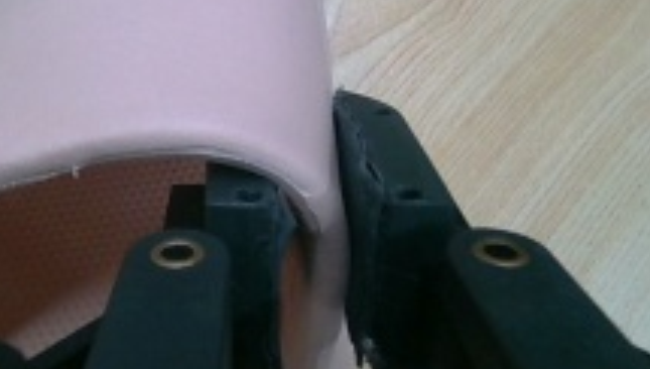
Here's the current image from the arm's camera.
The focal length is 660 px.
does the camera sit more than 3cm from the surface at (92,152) yes
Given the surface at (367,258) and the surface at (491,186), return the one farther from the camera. the surface at (491,186)
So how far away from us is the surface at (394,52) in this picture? 19.3cm
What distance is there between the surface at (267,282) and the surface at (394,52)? 12.8cm
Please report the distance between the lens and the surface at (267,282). 7.9cm
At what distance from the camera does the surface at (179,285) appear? 6.6cm
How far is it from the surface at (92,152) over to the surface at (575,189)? 15.2cm
